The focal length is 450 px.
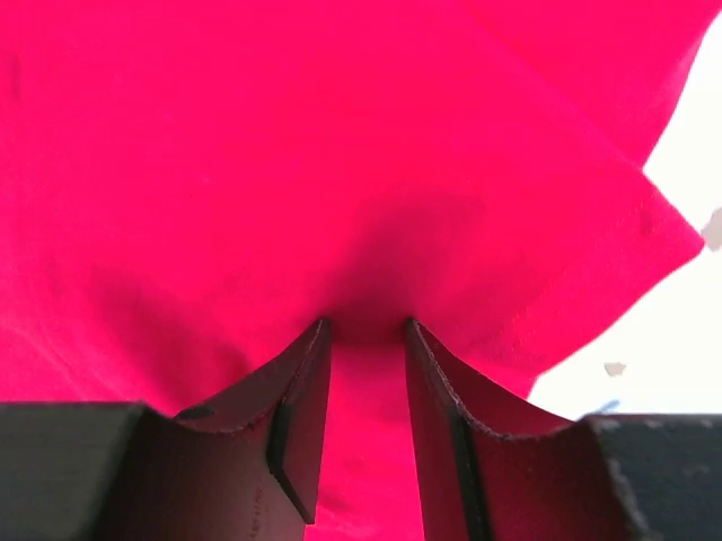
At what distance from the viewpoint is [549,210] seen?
13.1 centimetres

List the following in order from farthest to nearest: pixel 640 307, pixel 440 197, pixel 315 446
pixel 640 307 > pixel 440 197 > pixel 315 446

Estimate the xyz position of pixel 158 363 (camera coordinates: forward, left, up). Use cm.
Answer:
(15.0, 7.2, -2.9)

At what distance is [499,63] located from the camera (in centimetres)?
11.5

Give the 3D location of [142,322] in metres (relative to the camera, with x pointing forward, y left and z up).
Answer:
(0.146, 0.075, -0.015)

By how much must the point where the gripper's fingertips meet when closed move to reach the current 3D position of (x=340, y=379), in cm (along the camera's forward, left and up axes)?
(0.7, 0.9, -1.8)

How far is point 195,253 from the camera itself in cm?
13.8

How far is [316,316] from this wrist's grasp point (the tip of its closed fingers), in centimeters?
1.7

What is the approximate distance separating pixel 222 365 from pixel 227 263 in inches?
1.55

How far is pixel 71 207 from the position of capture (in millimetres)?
130

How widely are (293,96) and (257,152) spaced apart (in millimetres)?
19

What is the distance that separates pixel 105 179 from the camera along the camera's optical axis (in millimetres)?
128

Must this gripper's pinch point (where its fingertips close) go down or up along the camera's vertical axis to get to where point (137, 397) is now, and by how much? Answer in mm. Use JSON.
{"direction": "down", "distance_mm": 24}

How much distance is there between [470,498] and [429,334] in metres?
0.070

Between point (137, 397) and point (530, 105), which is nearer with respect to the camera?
point (530, 105)

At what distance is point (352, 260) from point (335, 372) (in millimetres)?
43

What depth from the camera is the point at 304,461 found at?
9.3 cm

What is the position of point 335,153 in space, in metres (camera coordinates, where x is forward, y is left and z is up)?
(0.125, 0.010, 0.035)

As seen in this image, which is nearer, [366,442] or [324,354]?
[324,354]

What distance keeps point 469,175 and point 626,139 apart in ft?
0.149

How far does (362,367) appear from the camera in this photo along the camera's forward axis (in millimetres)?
155

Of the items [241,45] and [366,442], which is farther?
[366,442]

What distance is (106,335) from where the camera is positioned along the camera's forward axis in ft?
0.474

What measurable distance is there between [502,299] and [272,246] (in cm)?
7.4

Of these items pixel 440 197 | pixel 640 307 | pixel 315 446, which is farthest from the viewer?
pixel 640 307

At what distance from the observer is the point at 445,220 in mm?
132

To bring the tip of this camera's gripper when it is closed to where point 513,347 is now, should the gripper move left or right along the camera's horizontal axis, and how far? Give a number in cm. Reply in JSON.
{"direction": "right", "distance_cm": 5.0}
